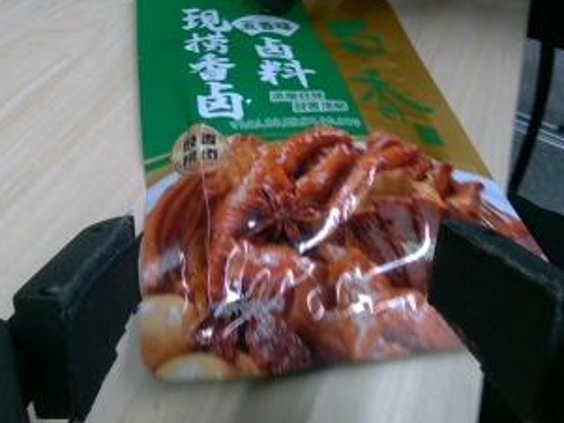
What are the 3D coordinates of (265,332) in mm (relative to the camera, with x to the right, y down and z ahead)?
(-6, 41, 138)

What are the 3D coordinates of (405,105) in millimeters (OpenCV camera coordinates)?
(62, -54, 213)

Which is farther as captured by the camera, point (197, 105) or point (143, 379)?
point (197, 105)

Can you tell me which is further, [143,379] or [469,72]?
[469,72]

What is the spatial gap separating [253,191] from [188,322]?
0.183 feet

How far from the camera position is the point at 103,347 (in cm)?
7.7

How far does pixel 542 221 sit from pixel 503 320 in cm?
27.2

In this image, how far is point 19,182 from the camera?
0.524ft

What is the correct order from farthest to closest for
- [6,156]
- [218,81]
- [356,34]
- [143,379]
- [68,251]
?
[356,34] → [218,81] → [6,156] → [143,379] → [68,251]

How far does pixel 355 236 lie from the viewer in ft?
0.523

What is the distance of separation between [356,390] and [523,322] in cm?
8.2

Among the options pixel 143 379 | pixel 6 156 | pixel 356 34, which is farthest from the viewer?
pixel 356 34

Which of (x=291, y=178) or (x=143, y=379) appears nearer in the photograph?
(x=143, y=379)

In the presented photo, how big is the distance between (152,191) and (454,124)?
0.507ft

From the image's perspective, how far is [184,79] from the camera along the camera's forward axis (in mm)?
197

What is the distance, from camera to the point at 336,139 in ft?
0.601

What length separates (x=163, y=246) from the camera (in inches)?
5.80

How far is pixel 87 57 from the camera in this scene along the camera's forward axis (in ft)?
0.675

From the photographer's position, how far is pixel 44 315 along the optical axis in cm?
6.3

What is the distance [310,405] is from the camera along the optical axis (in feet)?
0.446

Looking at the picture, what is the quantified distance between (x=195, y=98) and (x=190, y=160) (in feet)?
0.122

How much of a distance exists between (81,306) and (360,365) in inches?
4.24

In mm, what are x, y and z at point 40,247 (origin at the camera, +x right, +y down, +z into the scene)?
(-92, 14, 147)
